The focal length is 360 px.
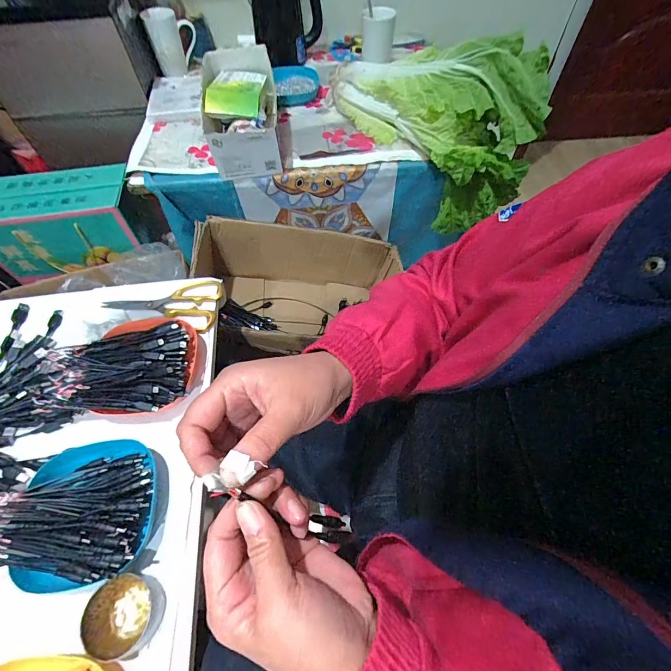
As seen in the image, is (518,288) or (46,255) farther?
(46,255)

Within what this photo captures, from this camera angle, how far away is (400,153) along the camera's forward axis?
28.26 inches

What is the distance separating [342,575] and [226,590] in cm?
7.2

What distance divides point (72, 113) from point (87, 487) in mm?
826

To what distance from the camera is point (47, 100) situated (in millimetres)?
761

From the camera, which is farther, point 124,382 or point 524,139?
point 524,139

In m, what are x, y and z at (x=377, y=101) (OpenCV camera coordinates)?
(0.083, -0.463, 0.710)

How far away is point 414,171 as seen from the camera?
2.322 feet

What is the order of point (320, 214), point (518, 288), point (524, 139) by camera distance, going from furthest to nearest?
point (320, 214) > point (524, 139) > point (518, 288)

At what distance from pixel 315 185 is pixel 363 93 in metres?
0.209

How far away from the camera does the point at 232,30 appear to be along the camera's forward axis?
89.0 centimetres

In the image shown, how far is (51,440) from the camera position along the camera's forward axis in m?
0.440

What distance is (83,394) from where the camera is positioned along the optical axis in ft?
1.406

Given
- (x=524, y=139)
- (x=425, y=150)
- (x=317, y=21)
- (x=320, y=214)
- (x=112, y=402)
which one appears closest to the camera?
(x=112, y=402)

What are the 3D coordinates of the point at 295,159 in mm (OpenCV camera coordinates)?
(-79, -347, 710)

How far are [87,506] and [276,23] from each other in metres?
0.999

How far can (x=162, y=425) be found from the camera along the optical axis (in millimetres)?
450

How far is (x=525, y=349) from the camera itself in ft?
0.706

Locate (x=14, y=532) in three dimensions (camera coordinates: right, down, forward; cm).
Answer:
(-31.0, 19.1, 34.7)

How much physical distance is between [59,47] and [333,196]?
591 millimetres

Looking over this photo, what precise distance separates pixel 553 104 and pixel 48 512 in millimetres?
871

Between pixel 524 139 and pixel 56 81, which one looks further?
pixel 56 81

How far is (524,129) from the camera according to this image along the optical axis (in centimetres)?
61.1
